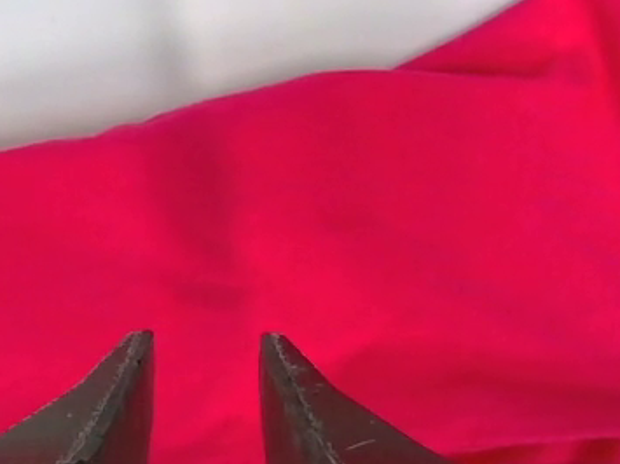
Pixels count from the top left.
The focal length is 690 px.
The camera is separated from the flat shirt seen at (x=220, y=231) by 0.25m.
